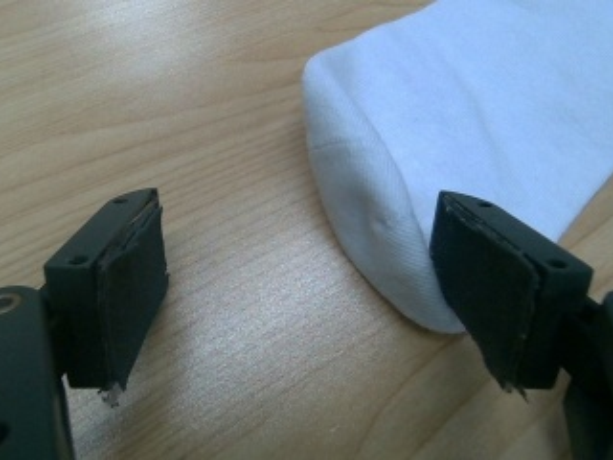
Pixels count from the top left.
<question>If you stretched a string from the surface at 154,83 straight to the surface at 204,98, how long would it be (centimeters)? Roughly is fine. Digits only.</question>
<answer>2</answer>
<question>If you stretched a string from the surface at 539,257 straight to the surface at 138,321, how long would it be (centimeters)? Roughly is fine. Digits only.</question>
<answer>7</answer>
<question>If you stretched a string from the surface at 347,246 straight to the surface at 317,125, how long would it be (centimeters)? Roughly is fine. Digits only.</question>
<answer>3</answer>
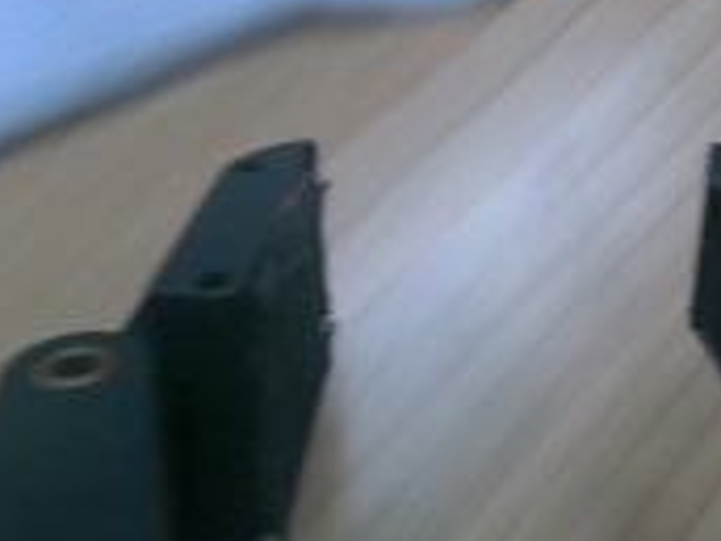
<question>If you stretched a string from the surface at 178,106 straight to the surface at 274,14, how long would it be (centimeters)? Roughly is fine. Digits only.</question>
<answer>2</answer>
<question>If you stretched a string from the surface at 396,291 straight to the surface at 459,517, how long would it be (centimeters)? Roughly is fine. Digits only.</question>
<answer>3</answer>
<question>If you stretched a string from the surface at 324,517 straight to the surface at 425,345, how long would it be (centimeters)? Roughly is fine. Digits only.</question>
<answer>3</answer>
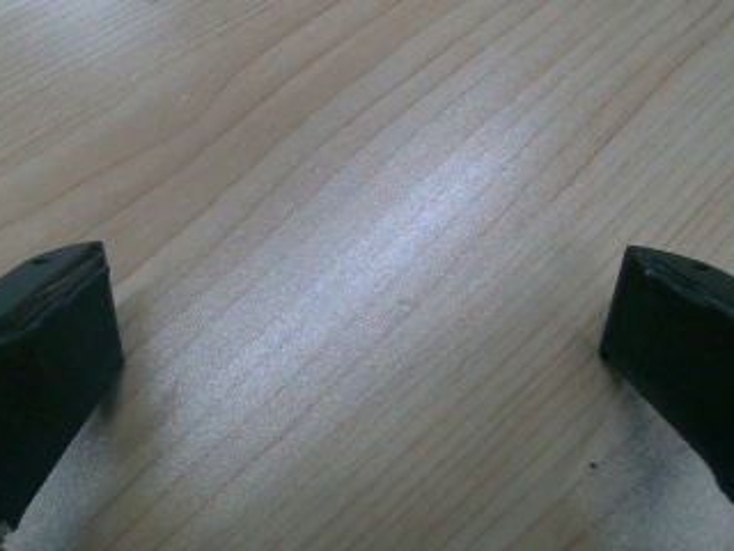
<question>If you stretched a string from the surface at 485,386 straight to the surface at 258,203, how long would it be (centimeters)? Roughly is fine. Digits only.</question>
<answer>6</answer>
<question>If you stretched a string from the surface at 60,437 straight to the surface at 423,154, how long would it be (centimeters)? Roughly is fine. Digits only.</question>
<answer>9</answer>
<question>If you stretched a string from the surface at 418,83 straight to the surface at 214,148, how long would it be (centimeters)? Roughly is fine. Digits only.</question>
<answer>5</answer>
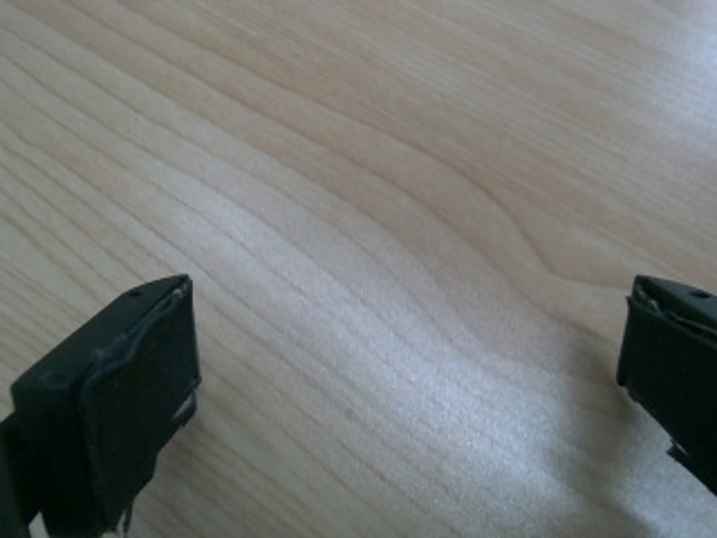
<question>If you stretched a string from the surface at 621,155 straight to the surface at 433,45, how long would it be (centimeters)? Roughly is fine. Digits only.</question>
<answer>6</answer>
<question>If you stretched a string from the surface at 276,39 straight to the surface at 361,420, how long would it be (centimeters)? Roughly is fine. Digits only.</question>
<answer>12</answer>
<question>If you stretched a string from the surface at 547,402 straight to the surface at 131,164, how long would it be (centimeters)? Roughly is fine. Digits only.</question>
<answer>12</answer>
